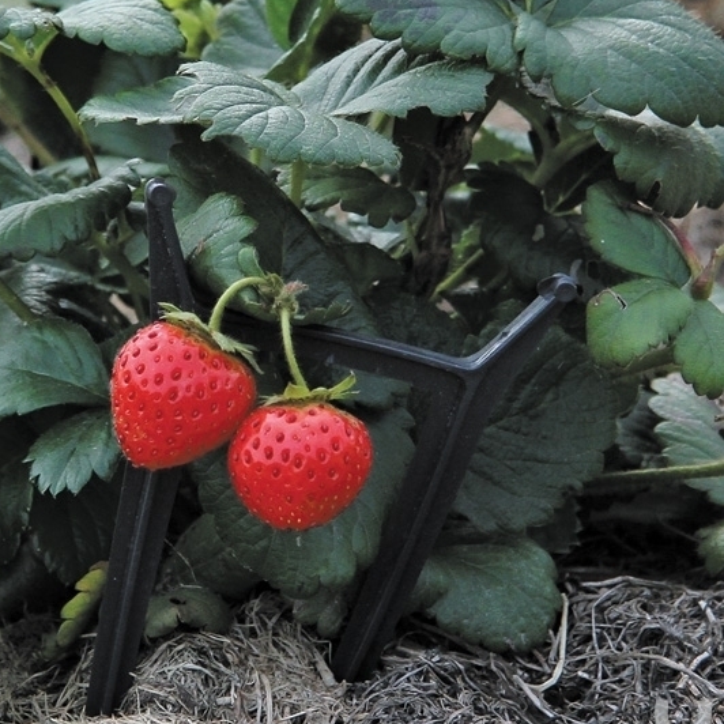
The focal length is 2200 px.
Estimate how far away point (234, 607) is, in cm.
55.5
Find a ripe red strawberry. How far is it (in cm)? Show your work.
Pixel: (177, 395)
Edges: (121, 447), (225, 351)
Size in the image = √((225 - 121)² + (447 - 351)²) = 142 px
Real size ≈ 3.0 cm
Depth = focal length · real size / size in the image = 2200 · 3.0 / 142 = 46.5 cm
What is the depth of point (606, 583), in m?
0.568
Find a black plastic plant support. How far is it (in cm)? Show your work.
Pixel: (410, 511)
Edges: (95, 641), (577, 290)
Size in the image = √((577 - 95)² + (641 - 290)²) = 596 px
Real size ≈ 13.7 cm
Depth = focal length · real size / size in the image = 2200 · 13.7 / 596 = 50.6 cm
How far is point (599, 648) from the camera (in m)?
0.548
